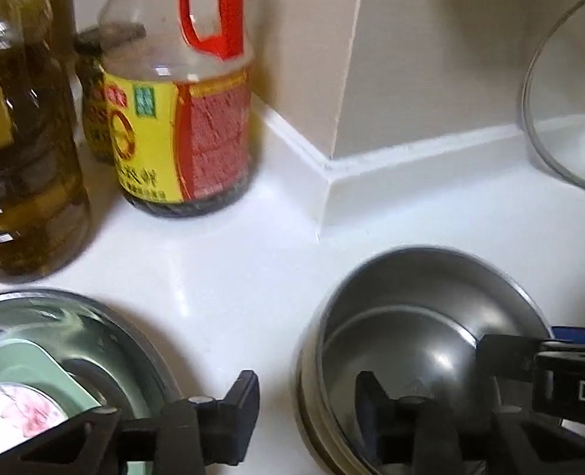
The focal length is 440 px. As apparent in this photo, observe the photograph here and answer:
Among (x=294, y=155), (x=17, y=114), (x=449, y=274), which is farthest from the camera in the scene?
(x=294, y=155)

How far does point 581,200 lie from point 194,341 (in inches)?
17.94

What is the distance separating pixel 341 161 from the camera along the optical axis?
324 mm

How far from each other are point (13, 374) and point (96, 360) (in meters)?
0.065

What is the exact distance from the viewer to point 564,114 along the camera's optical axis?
0.484 metres

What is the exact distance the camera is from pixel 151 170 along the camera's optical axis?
0.309 m

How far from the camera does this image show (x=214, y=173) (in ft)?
1.070

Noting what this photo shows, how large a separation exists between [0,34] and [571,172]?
0.587 metres

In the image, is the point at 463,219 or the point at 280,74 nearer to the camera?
the point at 280,74

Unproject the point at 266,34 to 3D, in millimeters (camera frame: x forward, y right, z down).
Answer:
(344, -23, -171)

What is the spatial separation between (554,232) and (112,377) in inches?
16.16

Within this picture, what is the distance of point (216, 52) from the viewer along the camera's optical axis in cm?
26.8

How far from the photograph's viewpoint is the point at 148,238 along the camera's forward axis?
33.0 cm

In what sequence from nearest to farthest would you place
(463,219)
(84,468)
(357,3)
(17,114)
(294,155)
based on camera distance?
(84,468), (17,114), (357,3), (294,155), (463,219)

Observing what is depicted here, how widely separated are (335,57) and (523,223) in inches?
9.97

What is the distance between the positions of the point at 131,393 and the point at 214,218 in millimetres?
172

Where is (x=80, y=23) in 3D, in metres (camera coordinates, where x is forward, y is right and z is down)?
(0.356, -0.205, -0.210)

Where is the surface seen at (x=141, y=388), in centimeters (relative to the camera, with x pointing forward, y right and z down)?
(21.0, -8.0, 7.7)

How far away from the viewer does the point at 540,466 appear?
0.200ft

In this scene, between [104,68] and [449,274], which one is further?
[104,68]

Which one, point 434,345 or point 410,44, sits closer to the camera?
point 434,345

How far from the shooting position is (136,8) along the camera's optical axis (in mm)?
248

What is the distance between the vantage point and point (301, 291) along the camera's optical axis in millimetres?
305
